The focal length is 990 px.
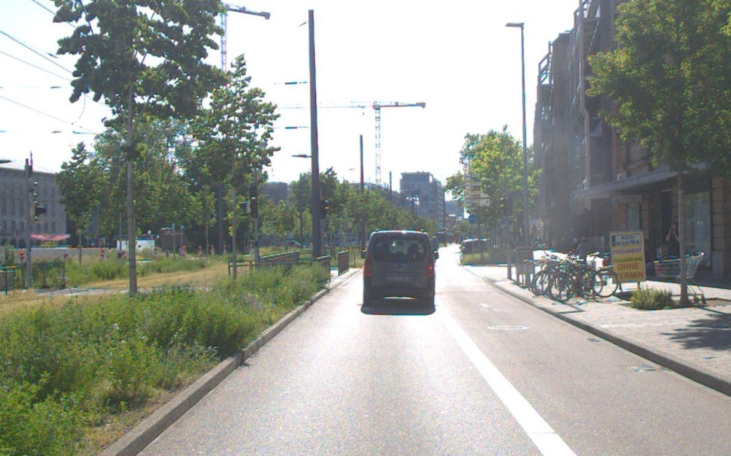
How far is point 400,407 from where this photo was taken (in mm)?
9384

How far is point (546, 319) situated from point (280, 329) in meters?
5.88

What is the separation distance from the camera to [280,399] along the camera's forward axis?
9.78 meters

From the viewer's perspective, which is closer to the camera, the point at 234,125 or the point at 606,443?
the point at 606,443

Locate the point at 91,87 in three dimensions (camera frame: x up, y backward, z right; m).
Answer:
(1.75, -13.09, -3.56)

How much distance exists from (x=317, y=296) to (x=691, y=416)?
1748cm

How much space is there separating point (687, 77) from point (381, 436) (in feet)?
50.3

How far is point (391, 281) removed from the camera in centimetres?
2371

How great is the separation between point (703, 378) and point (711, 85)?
9.80 m

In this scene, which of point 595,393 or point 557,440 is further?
point 595,393

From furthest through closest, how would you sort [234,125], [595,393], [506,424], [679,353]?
[234,125] → [679,353] → [595,393] → [506,424]

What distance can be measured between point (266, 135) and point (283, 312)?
6095 mm

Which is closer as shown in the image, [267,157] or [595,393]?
[595,393]

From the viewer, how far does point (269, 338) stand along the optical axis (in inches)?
595

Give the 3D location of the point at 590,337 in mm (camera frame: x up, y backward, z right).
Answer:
(-1733, -16387, 3740)

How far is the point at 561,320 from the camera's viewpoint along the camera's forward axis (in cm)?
1980

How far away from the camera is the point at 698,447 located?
7661 millimetres

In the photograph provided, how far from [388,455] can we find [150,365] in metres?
3.14

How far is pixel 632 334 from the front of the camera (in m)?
15.7

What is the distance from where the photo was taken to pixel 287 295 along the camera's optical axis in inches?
877

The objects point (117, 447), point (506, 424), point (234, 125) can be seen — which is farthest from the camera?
point (234, 125)

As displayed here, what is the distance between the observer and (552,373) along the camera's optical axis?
11971mm

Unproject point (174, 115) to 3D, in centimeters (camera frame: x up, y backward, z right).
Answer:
(148, -1381, -263)
